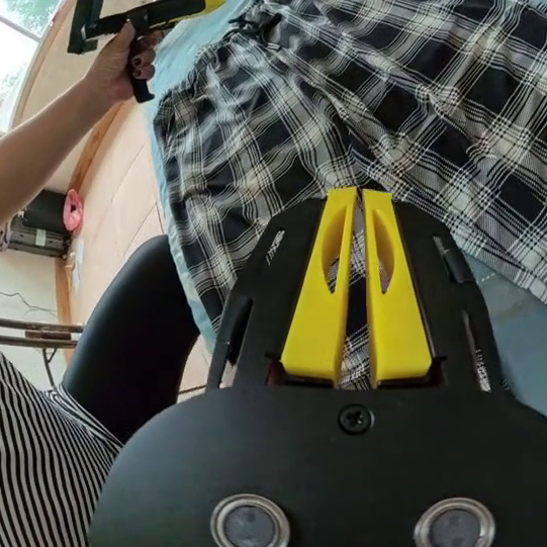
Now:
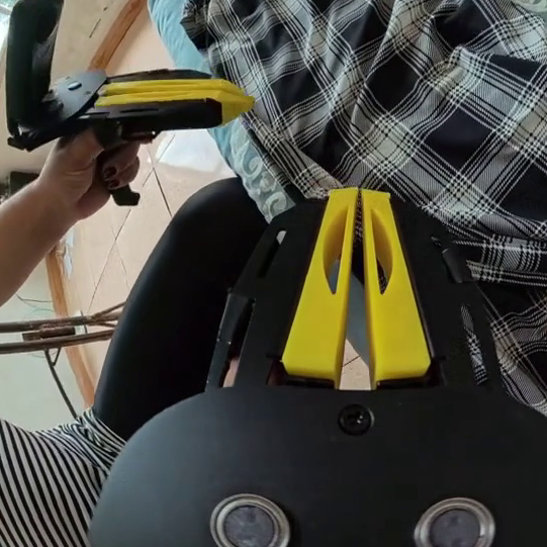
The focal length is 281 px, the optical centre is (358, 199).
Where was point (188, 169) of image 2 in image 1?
hidden
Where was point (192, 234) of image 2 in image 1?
[139, 269]
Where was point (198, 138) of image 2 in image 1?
hidden
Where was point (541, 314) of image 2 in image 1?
hidden
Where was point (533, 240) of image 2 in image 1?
hidden
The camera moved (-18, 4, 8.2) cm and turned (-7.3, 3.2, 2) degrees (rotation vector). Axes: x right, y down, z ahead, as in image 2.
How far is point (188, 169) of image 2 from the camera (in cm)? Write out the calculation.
Match in image 1: hidden, so can't triangulate
Depth by eye ≈ 106.8 cm
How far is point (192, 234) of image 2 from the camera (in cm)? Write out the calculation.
Match in image 1: (139, 269)
Lens distortion: too large to triangulate
Depth by eye ≈ 25.4 cm
